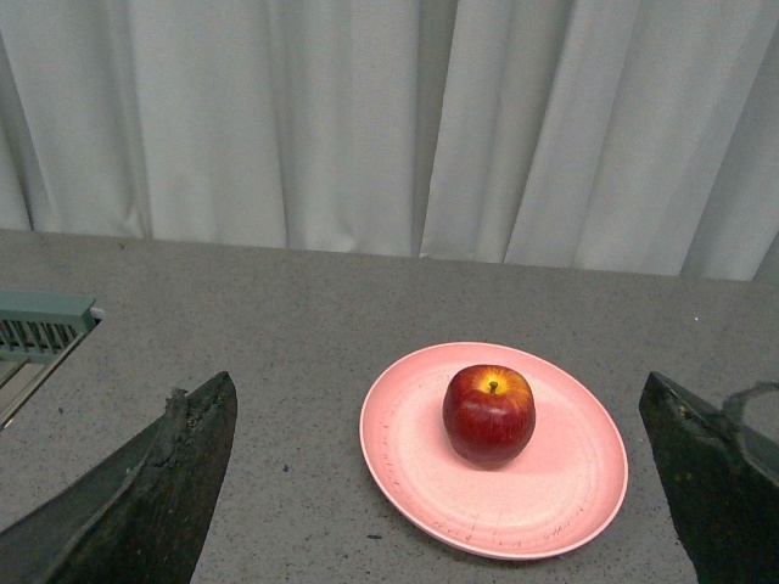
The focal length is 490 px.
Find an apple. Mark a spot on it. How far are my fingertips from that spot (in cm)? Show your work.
Where the fingertips would meet: pixel (437, 387), depth: about 10.2 cm
Apple: pixel (488, 410), depth: about 38.0 cm
Forward = object depth - fingertip depth = 38.0 - 10.2 = 27.8 cm
Right of the fingertips: about 6.8 cm
Down from the fingertips: about 6.9 cm
Straight-line distance = sqrt(forward^2 + right^2 + down^2) = sqrt(27.8^2 + 6.8^2 + 6.9^2) = 29.4 cm
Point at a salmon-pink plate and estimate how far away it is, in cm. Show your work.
Location: (537, 507)
Edges: (371, 389), (616, 512)
Size in pixels = sqrt((616 - 371)^2 + (512 - 389)^2) = 274 px
True size: about 22.1 cm
Distance from the camera = focal length * true size / size in pixels = 490 * 22.1 / 274 = 39.5 cm
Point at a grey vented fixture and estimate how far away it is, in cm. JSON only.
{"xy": [44, 325], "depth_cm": 59.8}
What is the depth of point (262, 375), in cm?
50.4
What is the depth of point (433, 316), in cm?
60.6
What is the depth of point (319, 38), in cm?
57.7
